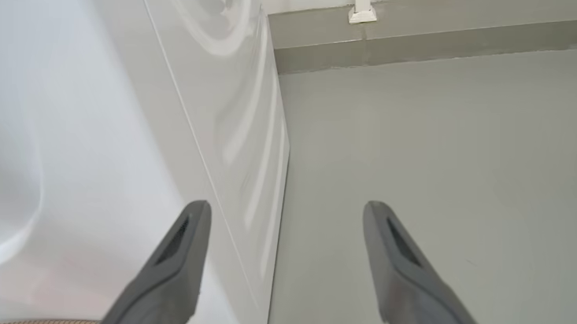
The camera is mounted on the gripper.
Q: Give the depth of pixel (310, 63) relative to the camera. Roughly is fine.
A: 115 centimetres
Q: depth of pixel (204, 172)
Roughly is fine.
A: 34 centimetres
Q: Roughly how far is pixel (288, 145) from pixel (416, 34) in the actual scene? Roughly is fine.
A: 51 centimetres
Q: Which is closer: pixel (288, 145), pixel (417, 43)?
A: Pixel (288, 145)
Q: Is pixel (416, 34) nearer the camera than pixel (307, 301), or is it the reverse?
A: Pixel (307, 301)
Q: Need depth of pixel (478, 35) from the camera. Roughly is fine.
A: 106 centimetres
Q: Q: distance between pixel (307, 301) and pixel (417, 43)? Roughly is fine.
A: 81 centimetres
